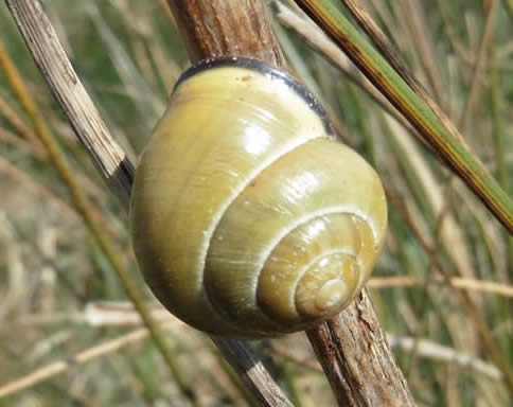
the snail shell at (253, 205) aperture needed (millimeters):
20
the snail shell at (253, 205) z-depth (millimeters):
81
